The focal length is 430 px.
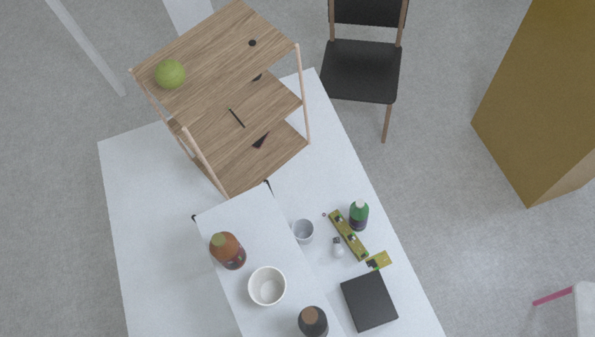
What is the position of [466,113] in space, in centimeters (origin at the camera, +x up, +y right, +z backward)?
(35.5, 109.3, -274.2)

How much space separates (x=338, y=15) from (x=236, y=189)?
3.995ft

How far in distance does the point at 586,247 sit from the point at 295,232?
176.4 cm

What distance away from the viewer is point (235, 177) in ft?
5.657

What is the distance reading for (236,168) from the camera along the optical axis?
1742 millimetres

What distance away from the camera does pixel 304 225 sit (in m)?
1.564

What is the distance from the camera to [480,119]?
2.571 meters

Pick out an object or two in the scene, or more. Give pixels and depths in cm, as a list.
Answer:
- cup (267, 286): 103.7 cm
- bulb (337, 248): 151.8 cm
- box (368, 301): 142.2 cm

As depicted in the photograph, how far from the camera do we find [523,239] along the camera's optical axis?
2357 millimetres

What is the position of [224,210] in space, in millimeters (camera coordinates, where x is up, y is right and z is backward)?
(-112, -197, -1141)

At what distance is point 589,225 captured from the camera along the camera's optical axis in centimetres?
235.8

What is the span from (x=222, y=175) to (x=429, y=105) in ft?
5.380

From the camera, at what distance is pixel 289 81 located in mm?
1924

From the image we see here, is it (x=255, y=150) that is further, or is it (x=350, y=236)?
(x=255, y=150)

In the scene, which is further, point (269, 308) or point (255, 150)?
point (255, 150)

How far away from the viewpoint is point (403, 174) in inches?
102.10

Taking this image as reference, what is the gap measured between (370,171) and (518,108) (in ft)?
2.887

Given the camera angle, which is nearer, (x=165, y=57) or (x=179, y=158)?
(x=165, y=57)
